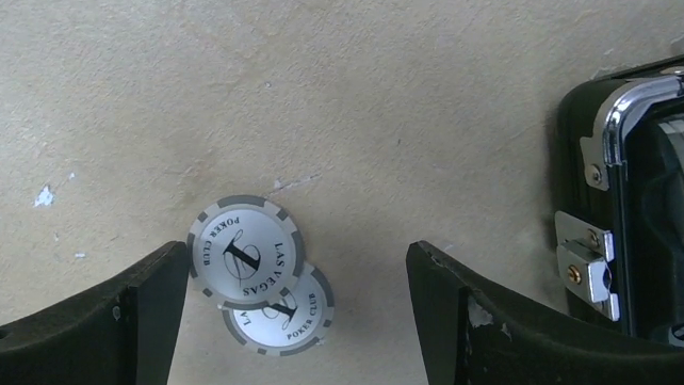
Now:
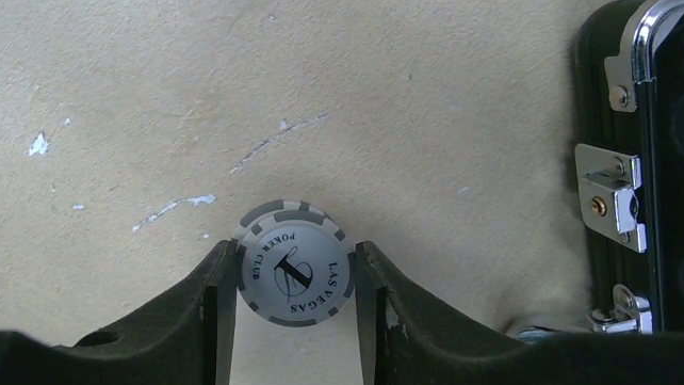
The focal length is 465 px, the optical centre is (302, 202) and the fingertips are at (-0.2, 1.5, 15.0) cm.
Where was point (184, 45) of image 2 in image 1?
[185, 108]
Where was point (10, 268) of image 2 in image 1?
[12, 310]
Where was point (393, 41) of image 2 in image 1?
[383, 108]
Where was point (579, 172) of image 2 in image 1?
[558, 237]
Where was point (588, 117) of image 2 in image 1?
[566, 187]
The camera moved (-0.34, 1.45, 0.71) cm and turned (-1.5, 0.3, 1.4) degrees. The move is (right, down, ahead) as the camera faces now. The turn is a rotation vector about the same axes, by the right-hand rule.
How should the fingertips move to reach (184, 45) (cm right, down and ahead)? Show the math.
In image 1: (185, 108)
Lens distortion: small
With the camera's turn undone = (185, 108) rotated by (1.5, -0.3, -1.4) degrees = (179, 98)
Disparity in y = 98 − 45 = 53 px
Pixels from centre = 98 − 202 = -104 px
Depth = (focal length × move down − pixels from centre × move ahead) ÷ disparity = (465 × 1.45 − (-104) × 0.71) ÷ 53 = (674.25 − (-73.84)) ÷ 53 = 748.09 ÷ 53 = 14.1 cm
Right of the camera = (x − centre x) × depth ÷ focal length = (184 − 302) × 14.1 ÷ 465 = -3.6 cm
Down from the camera = (y − centre y) × depth ÷ focal length = (45 − 202) × 14.1 ÷ 465 = -4.8 cm
From the fingertips = (right, down, depth) − fingertips = (-3.6, -4.8, 14.1) − (-0.2, 1.5, 15.0) = (-3.4, -6.3, -0.9) cm
Between the fingers? no
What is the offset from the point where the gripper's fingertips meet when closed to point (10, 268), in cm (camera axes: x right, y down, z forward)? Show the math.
In image 1: (12, 310)
Lens distortion: small
With the camera's turn undone = (12, 310) rotated by (1.5, -0.3, -1.4) degrees = (13, 305)
Disparity in y = 305 − 268 = 37 px
Pixels from centre = 305 − 202 = 103 px
Depth = (focal length × move down − pixels from centre × move ahead) ÷ disparity = (465 × 1.45 − 103 × 0.71) ÷ 37 = (674.25 − 73.13) ÷ 37 = 601.12 ÷ 37 = 16.2 cm
Right of the camera = (x − centre x) × depth ÷ focal length = (10 − 302) × 16.2 ÷ 465 = -10.2 cm
Down from the camera = (y − centre y) × depth ÷ focal length = (268 − 202) × 16.2 ÷ 465 = 2.3 cm
From the fingertips = (right, down, depth) − fingertips = (-10.2, 2.3, 16.2) − (-0.2, 1.5, 15.0) = (-10.0, 0.8, 1.2) cm
Between the fingers? no
